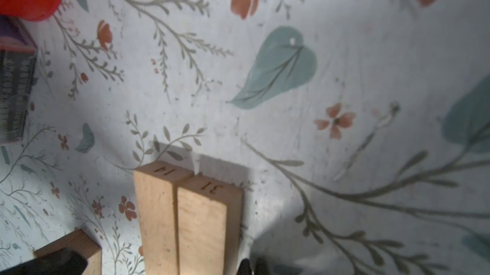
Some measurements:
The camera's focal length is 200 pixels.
**Question:** If the camera pans steadily, which direction, right or left, keeps the tan wood block at (158,178) in view the longest?
**Answer:** left

**Question:** The tan wood block at (158,178) never gets reached by a sideways scan starting at the image centre if the scan goes which way, left or right?
**Answer:** right

